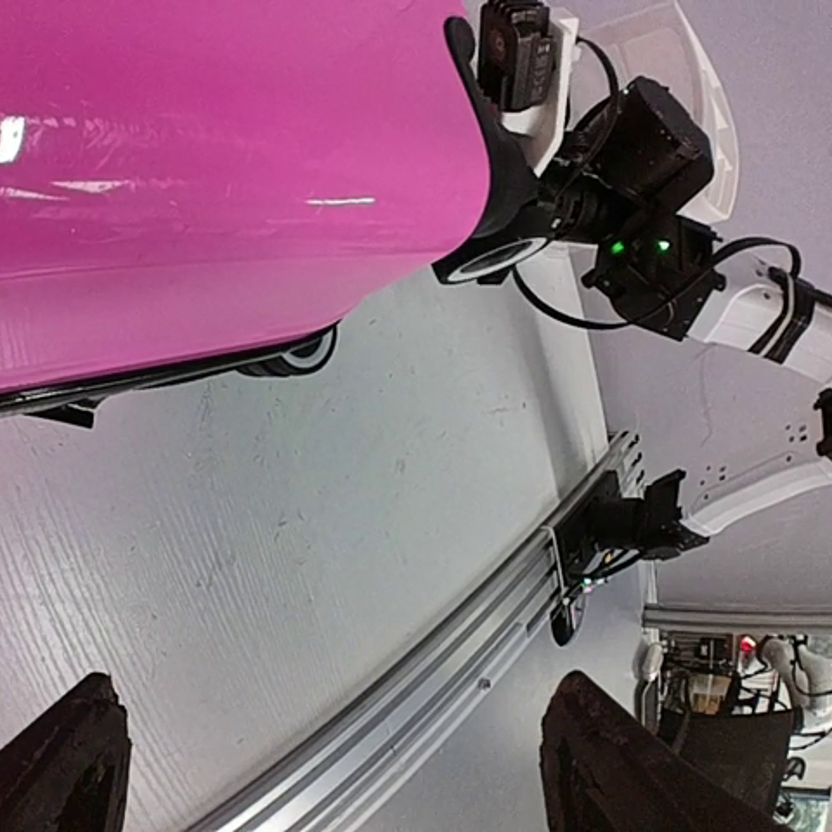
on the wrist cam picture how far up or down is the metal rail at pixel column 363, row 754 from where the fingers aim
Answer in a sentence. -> On the wrist cam picture, the metal rail at pixel column 363, row 754 is away from where the fingers aim, vertically, by 30.6 cm down.
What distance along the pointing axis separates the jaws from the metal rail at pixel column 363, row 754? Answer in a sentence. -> To be level with the metal rail at pixel column 363, row 754, the gripper must still advance 17.5 cm.
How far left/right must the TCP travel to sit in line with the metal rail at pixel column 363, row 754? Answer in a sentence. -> Seen from the wrist camera, the metal rail at pixel column 363, row 754 is offset from the fingertips by 1.6 cm right.
